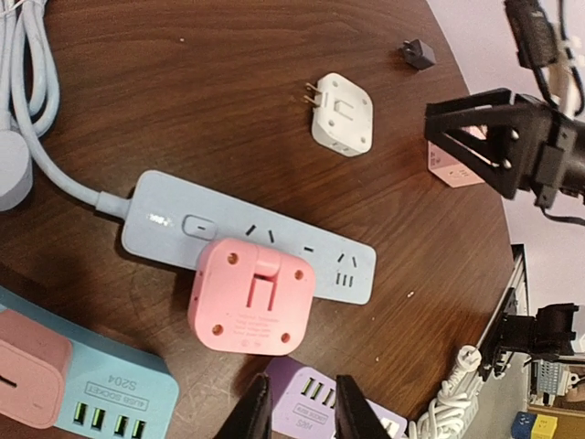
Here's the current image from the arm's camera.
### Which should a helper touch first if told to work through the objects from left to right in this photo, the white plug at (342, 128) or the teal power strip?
the teal power strip

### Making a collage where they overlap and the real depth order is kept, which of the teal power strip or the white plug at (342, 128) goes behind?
the white plug

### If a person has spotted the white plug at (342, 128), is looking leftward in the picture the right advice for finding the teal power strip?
yes

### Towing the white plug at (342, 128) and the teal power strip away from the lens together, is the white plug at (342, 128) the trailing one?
no

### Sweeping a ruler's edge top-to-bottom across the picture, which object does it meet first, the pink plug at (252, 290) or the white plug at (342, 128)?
the white plug

